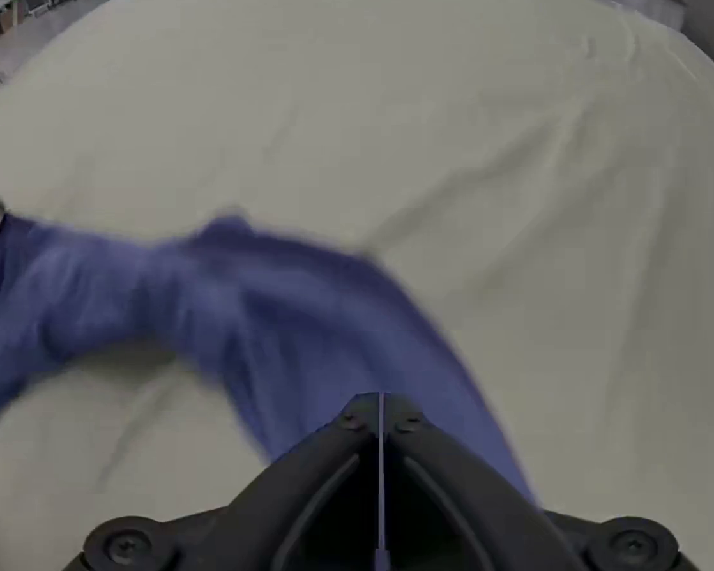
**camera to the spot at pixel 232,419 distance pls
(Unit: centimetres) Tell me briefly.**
Depth: 21.0 cm.

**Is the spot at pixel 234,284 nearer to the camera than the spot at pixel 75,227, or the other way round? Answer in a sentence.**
The spot at pixel 234,284 is closer.

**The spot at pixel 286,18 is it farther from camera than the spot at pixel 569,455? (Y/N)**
Y

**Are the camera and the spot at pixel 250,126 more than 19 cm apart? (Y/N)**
Y

